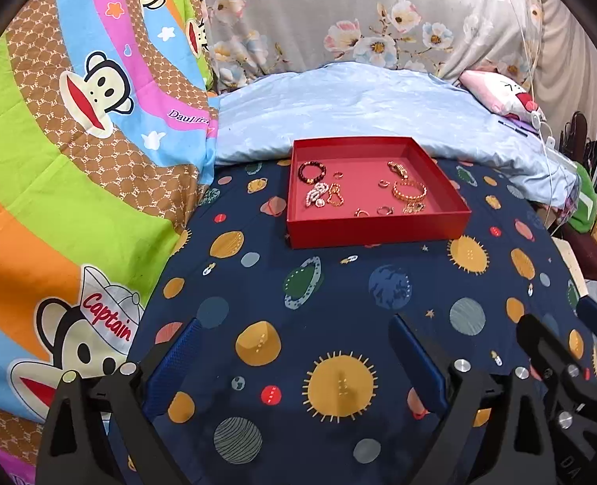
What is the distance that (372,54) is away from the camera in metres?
0.864

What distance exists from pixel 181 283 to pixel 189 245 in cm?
7.1

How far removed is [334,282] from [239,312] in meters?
0.110

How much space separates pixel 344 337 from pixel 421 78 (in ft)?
4.024

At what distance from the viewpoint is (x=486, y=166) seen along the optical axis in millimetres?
425

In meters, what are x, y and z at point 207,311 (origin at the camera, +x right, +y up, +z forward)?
(-0.105, -0.079, 0.259)

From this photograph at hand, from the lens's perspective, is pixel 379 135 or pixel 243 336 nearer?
pixel 243 336

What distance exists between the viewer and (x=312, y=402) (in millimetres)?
183

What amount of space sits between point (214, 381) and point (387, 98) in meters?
0.851

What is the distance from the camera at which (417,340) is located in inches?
3.28

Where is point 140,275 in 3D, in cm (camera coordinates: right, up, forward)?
(-21.1, -4.4, 27.4)

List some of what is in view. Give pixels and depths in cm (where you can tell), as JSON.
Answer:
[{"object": "light blue quilt", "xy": [352, 106], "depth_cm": 59.8}, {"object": "gold cuff bangle", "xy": [409, 191]}, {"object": "shallow red box", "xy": [376, 230], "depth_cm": 27.8}, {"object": "dark bead bracelet", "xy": [311, 172]}, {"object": "gold chain", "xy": [398, 169]}, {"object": "colourful monkey-print blanket", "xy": [58, 169]}]

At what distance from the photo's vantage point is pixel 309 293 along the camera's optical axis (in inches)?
10.21

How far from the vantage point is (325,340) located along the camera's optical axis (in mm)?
224

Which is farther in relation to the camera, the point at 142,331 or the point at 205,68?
the point at 205,68

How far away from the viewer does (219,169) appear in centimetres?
50.1

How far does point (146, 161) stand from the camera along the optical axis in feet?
1.234
